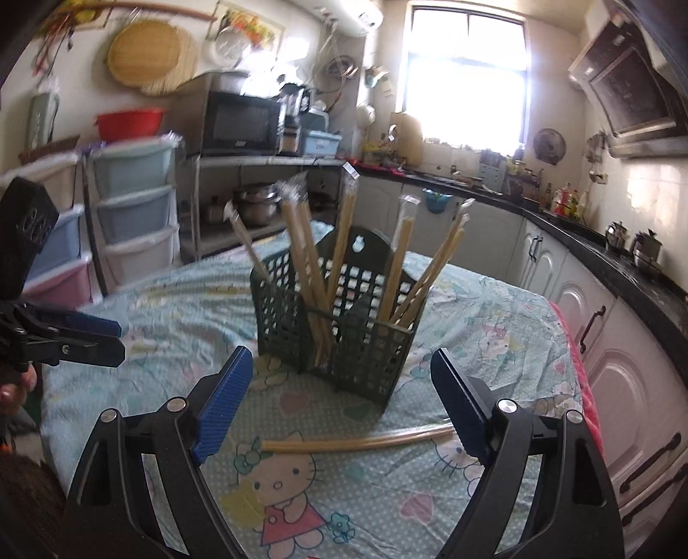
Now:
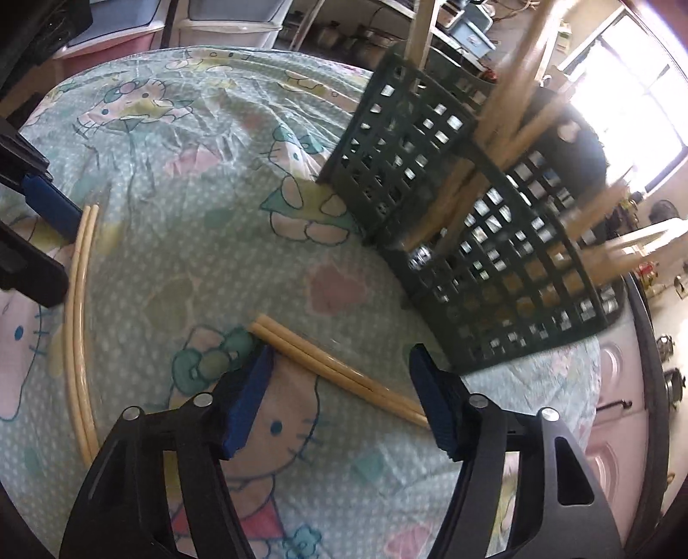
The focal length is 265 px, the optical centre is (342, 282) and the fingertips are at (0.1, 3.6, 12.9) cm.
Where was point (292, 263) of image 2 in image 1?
[267, 400]
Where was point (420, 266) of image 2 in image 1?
[326, 370]
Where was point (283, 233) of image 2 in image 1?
[256, 389]
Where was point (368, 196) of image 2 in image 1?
[286, 350]
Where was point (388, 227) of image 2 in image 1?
[303, 359]
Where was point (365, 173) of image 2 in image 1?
[278, 339]
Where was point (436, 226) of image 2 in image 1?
[321, 347]
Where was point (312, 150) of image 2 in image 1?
[248, 337]
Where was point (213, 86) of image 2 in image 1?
[172, 319]
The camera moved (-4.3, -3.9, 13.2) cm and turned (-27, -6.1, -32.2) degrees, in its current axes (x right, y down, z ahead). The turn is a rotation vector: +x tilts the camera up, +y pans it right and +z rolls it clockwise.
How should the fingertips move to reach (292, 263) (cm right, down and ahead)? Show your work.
In image 1: (267, 400)
Lens distortion: too large to triangulate
Depth ≈ 13.9 cm
Right of the camera = (x - centre x) * depth / focal length = (292 - 342) * 13.9 / 265 = -2.6 cm
Down from the camera = (y - centre y) * depth / focal length = (263 - 282) * 13.9 / 265 = -1.0 cm
From the fingertips = (right, down, depth) - fingertips = (-2.6, -1.0, 13.9) - (0.1, 3.6, 12.9) = (-2.7, -4.6, 1.0) cm
Would the fingertips close on that exact spot? no
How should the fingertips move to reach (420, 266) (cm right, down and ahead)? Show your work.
In image 1: (326, 370)
Lens distortion: too large to triangulate
Depth ≈ 15.5 cm
Right of the camera ≈ 4.7 cm
Down from the camera ≈ -1.0 cm
From the fingertips = (right, down, depth) - fingertips = (4.7, -1.0, 15.5) - (0.1, 3.6, 12.9) = (4.6, -4.6, 2.6) cm
Would the fingertips close on that exact spot? no
